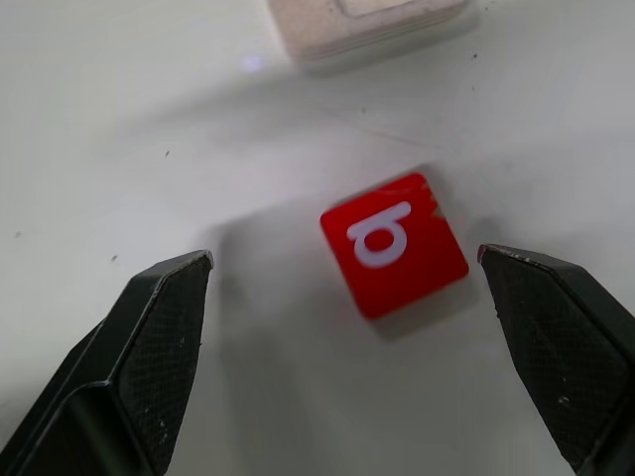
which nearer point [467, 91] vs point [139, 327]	point [139, 327]
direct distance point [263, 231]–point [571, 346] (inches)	3.3
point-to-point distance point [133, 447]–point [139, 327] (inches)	0.7
